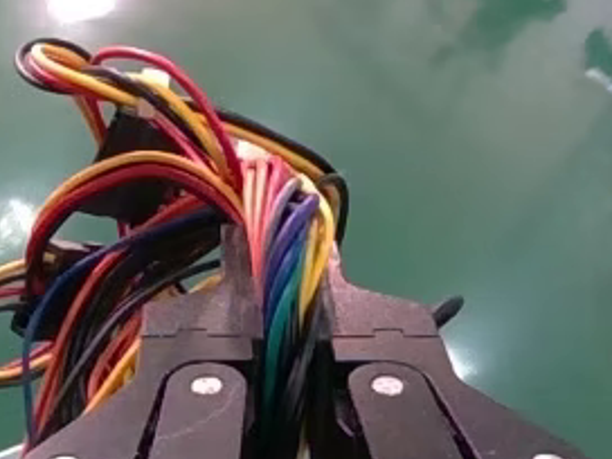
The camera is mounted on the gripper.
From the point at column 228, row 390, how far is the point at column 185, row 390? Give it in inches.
0.2 inches
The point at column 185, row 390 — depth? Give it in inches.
4.5 inches
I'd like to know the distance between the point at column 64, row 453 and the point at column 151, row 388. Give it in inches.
0.6 inches
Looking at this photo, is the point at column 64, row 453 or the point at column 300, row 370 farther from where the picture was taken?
the point at column 300, row 370
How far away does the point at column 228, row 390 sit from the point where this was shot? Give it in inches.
4.5 inches
